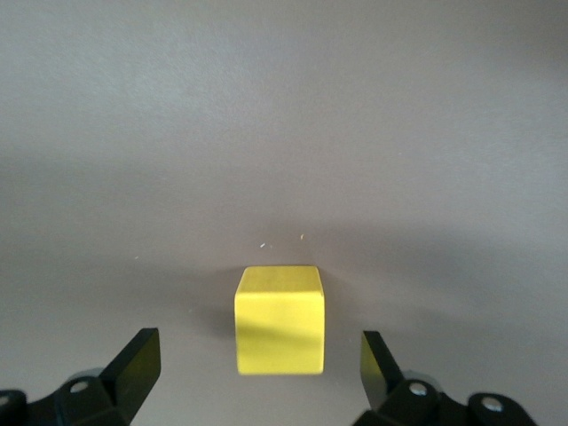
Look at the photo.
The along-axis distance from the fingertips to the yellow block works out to two centimetres.
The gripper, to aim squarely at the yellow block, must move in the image up.
